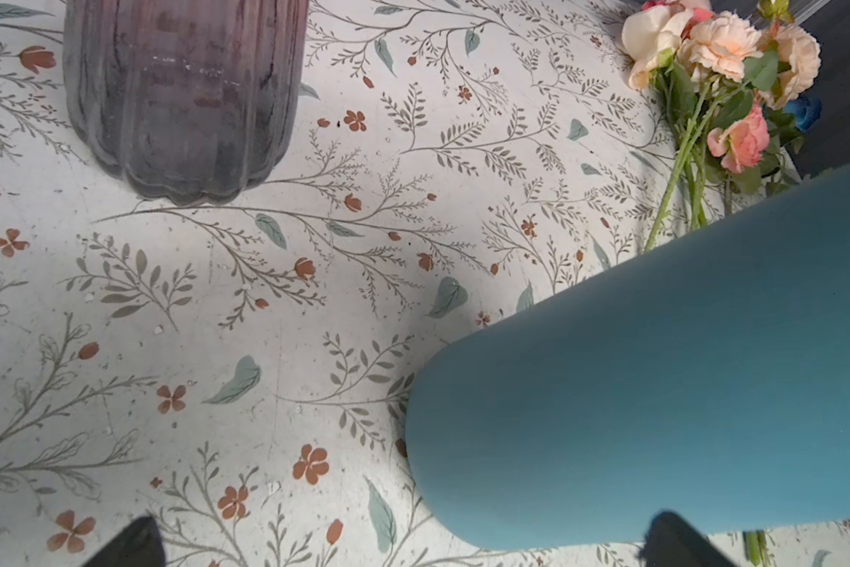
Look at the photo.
So in this frame, is the blue vase off to the left or the right of the gripper? Answer: right
If the gripper has to get away from the blue vase, which way should it move vertically in the image, down or up? Answer: down
